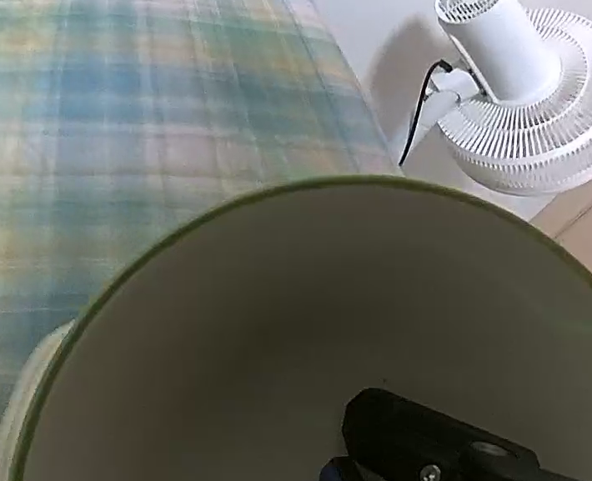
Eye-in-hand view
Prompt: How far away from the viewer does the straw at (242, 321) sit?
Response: no straw in view

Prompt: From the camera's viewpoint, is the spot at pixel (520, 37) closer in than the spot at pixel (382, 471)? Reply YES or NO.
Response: NO

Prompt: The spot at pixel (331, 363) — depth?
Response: about 118 mm

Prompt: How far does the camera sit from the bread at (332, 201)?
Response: not in view

